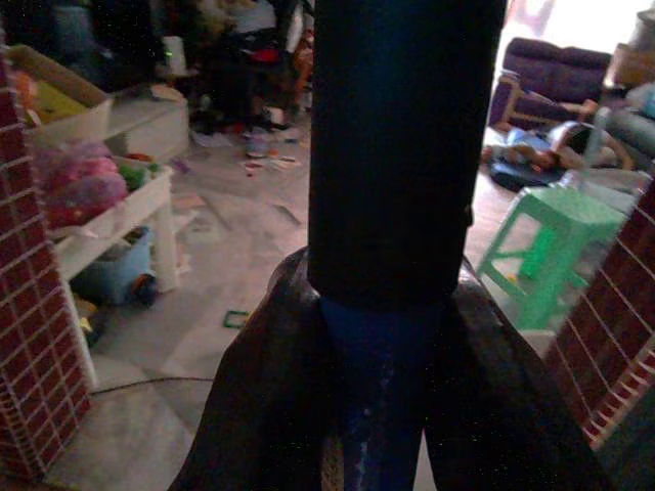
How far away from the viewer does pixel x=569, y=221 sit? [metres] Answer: 1.207 m
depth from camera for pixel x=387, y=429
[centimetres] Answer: 7.3 cm
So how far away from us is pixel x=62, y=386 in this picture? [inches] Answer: 32.3 in
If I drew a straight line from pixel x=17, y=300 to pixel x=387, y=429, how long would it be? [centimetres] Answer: 77.8 cm
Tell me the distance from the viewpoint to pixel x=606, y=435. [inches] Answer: 21.2 in
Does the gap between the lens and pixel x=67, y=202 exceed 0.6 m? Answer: yes
